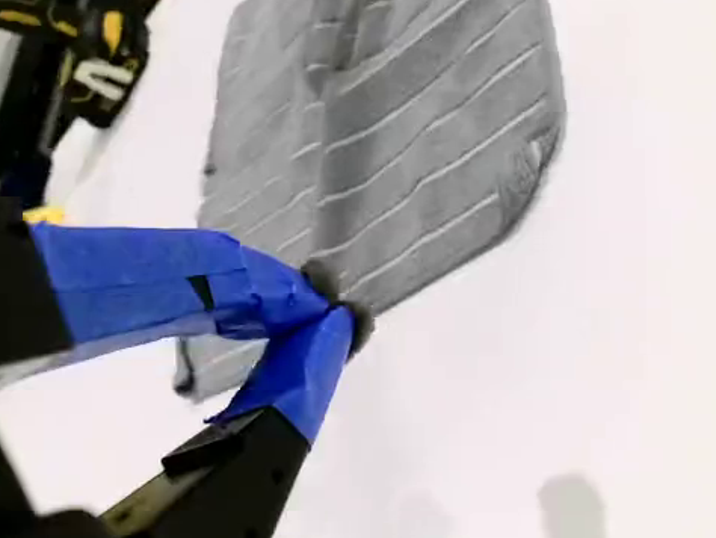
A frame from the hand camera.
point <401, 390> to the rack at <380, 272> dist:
No rack visible
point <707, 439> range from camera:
0.170 metres
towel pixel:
<399, 109>
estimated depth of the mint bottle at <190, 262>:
Not in frame
